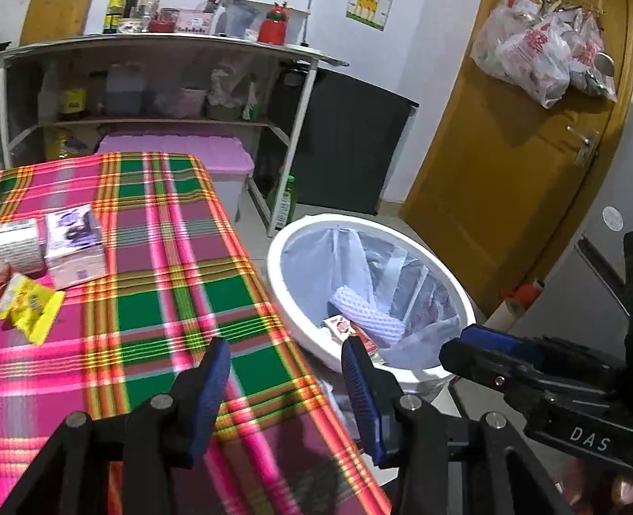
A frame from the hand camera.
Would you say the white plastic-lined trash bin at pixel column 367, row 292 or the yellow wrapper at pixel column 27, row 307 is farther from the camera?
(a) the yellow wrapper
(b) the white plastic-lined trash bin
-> (b)
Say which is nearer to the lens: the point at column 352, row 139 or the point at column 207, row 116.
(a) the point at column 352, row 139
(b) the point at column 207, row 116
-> (b)
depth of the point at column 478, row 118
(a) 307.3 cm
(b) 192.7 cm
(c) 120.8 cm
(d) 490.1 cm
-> (c)
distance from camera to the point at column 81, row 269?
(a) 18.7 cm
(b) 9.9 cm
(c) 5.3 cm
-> (a)
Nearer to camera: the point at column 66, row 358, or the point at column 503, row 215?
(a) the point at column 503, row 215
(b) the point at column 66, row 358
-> (b)
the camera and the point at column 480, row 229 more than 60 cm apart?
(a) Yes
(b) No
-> (a)
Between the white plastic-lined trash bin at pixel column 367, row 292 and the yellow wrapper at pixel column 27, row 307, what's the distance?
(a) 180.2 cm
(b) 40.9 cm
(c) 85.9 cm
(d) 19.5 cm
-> (b)
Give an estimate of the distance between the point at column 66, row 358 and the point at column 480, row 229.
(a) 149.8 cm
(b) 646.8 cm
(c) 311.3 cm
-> (a)
